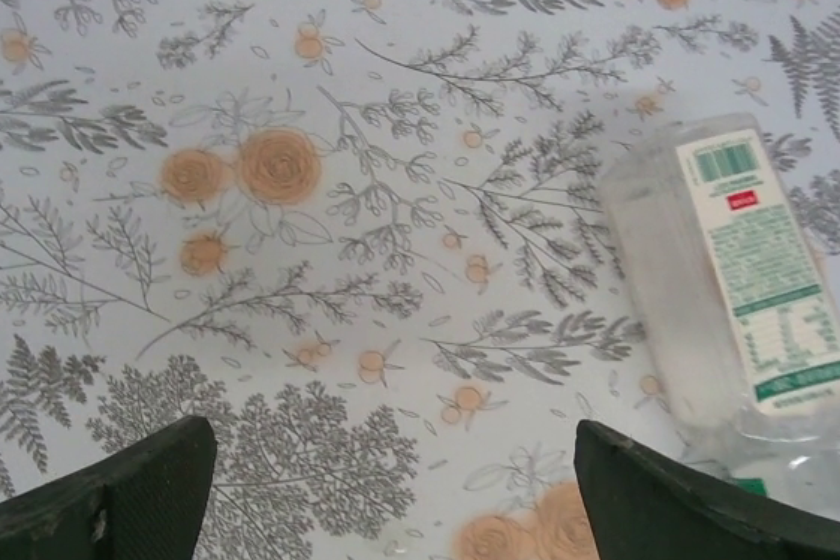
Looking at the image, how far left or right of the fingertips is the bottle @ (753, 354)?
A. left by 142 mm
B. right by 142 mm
B
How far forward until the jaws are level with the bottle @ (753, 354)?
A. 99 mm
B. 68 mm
B
